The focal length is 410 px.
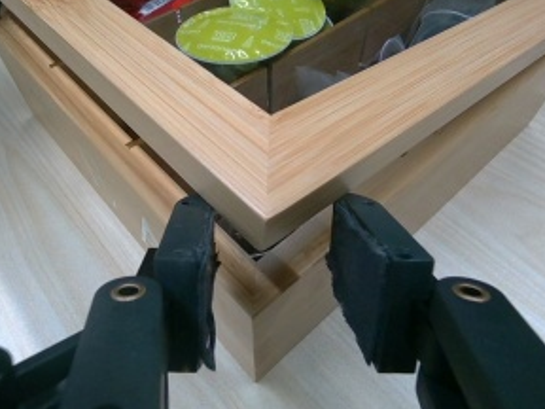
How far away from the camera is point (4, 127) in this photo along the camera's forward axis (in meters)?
0.260

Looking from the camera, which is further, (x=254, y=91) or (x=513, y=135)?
(x=513, y=135)

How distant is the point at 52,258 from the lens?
20.4cm

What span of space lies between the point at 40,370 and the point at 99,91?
0.096 metres

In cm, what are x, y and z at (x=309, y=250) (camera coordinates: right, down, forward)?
(0.9, 1.2, 10.8)

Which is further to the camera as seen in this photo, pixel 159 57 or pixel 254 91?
pixel 254 91

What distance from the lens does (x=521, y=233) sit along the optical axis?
22.0cm

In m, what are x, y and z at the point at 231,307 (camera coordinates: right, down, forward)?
(-0.011, 0.028, 0.112)

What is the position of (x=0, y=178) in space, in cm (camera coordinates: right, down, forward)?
(-16.4, -1.5, 23.4)

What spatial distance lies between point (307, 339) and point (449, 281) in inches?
4.78

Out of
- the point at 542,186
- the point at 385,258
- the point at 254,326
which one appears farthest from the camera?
the point at 542,186

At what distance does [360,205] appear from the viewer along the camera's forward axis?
92 millimetres

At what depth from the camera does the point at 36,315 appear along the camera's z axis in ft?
0.611

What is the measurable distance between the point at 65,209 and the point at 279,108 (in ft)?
0.431

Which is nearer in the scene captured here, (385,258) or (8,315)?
(385,258)

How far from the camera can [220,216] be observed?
97 millimetres

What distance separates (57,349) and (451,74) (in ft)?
0.405

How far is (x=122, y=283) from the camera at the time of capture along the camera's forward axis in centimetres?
6.8

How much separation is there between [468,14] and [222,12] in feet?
0.400

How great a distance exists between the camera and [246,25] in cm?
18.6

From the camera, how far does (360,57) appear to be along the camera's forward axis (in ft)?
0.735

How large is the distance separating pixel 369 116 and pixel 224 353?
0.124m

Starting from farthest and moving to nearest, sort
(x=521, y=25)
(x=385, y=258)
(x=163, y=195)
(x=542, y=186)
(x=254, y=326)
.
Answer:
(x=542, y=186) → (x=521, y=25) → (x=163, y=195) → (x=254, y=326) → (x=385, y=258)
